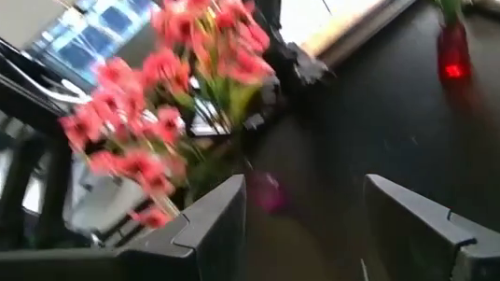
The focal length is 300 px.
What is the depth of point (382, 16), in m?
0.695
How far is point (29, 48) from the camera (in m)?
2.569
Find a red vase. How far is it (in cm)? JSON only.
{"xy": [454, 62], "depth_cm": 52.0}
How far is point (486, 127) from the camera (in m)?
0.467
